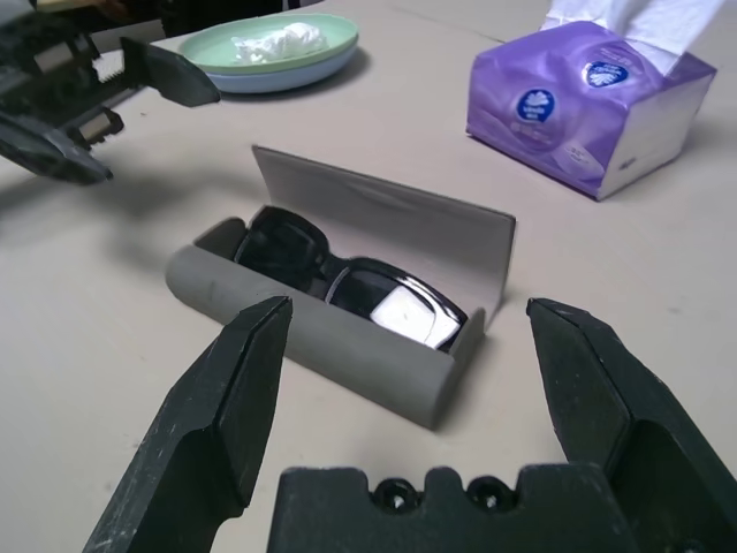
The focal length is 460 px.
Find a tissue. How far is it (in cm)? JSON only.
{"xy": [301, 39], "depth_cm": 45.4}
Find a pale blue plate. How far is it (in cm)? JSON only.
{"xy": [259, 83], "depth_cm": 42.2}
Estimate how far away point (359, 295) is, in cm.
20.5
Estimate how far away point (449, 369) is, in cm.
17.1
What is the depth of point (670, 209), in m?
0.27
